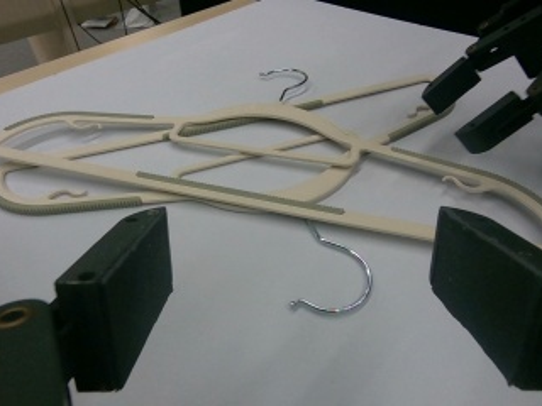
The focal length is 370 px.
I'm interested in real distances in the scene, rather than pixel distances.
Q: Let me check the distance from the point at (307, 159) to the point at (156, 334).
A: Looks like 167mm.
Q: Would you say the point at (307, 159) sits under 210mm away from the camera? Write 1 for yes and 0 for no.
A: 0
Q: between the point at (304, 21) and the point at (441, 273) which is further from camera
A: The point at (304, 21) sits farther back.
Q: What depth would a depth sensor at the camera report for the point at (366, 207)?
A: 255mm.
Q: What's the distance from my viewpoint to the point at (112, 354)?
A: Depth: 69mm.
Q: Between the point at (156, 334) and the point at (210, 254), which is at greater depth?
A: It's the point at (210, 254).
